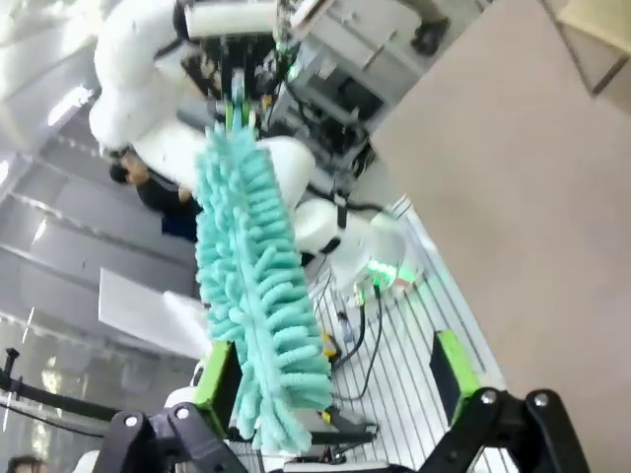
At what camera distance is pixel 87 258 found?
8.618 ft

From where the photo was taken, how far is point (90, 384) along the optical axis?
212.1 cm

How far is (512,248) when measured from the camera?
0.46 meters

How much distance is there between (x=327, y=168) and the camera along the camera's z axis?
2.22 meters

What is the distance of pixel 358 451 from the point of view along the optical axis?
67.8cm

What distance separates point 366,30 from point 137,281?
2.77 meters

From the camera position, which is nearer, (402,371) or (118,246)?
(402,371)

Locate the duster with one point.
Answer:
(258, 286)

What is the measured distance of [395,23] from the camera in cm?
220.6

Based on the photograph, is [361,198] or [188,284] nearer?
[361,198]

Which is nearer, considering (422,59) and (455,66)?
(455,66)

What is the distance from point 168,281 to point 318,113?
1.98m

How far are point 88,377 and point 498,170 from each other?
9.207ft

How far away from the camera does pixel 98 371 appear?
2219 mm

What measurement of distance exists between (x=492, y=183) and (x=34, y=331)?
9.612ft

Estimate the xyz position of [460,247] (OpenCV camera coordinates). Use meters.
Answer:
(0.229, 0.006, 0.530)

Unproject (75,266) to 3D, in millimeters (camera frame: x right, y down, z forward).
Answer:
(-2030, 192, 2515)

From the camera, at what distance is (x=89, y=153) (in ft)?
10.26
